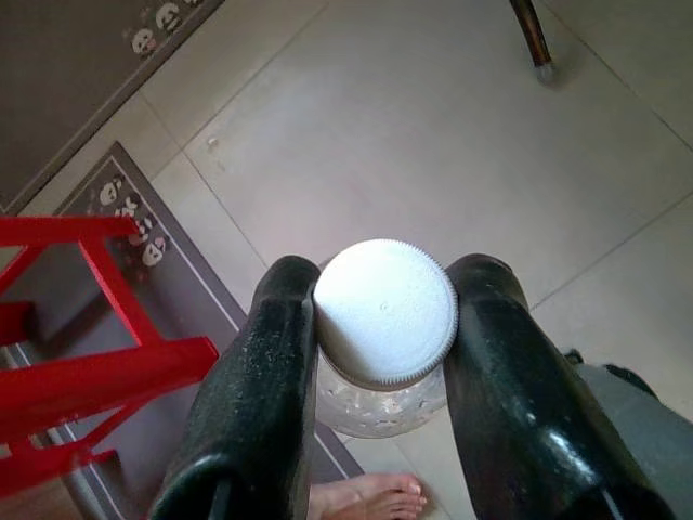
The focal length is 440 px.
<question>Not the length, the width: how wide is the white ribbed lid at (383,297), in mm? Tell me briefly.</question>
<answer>roughly 25 mm</answer>
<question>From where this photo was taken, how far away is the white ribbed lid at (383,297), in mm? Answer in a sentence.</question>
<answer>The camera is 81 mm from the white ribbed lid at (383,297).</answer>
